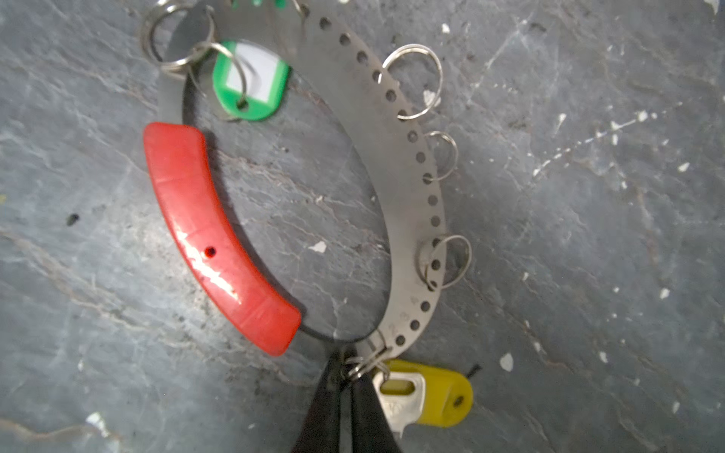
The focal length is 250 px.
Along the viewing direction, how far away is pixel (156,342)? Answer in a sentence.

Pixel (156,342) sits 8.7cm from the camera.

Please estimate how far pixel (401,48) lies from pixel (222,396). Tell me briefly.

Straight-line distance, pixel (401,48) to pixel (222,396): 13.9cm.

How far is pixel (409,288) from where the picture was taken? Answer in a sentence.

The distance between the camera and pixel (409,288) comes out to 10.2cm.

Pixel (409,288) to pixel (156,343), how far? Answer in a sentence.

A straight line from pixel (409,288) to pixel (156,343) would be 9.2cm long.

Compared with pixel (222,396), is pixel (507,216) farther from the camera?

yes

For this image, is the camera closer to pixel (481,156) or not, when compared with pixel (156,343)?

no

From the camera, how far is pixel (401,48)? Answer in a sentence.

The image puts pixel (401,48) at a depth of 9.9cm.

